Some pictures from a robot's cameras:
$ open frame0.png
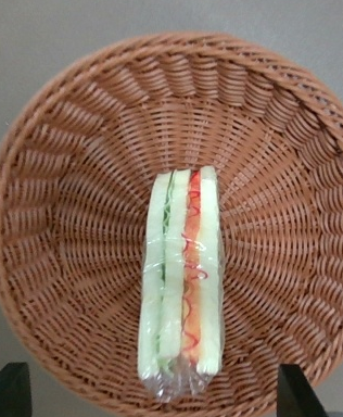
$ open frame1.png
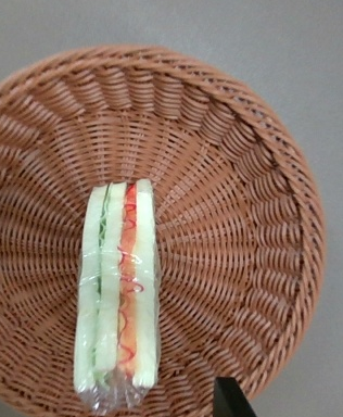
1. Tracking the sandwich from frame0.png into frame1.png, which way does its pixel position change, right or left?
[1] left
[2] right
[1]
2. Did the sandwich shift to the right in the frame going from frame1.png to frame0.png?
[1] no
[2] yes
[2]
